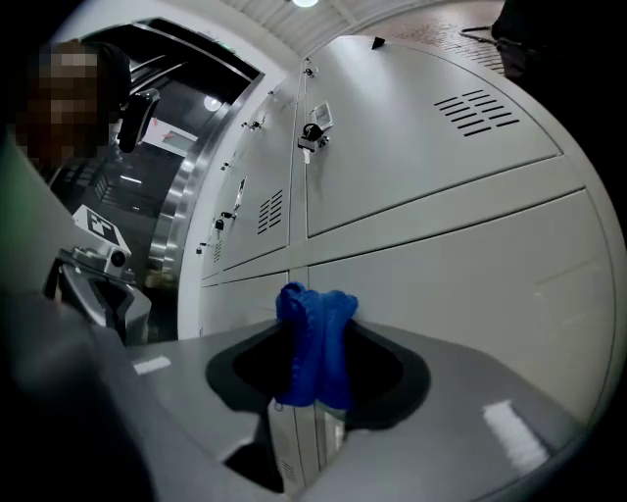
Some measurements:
Prompt: Quick one: the blue cloth at (315, 343) or the surface at (355, 268), which is farther out from the camera?
Response: The surface at (355, 268) is the more distant one.

Prompt: Between the surface at (293, 173) and the surface at (340, 302), which is at greater depth?
Response: the surface at (293, 173)

Prompt: I'm wondering how far the blue cloth at (315, 343) is from the surface at (420, 225). Report lengths in inches.
Response: roughly 4.2 inches

Prompt: Estimate the true distance between the surface at (209, 316) and the surface at (340, 302). Report lengths in inches.
Response: Estimated: 18.3 inches.

Prompt: distance camera the surface at (268, 221)
Report lengths in inches.
Response: Roughly 9.1 inches from the viewpoint.

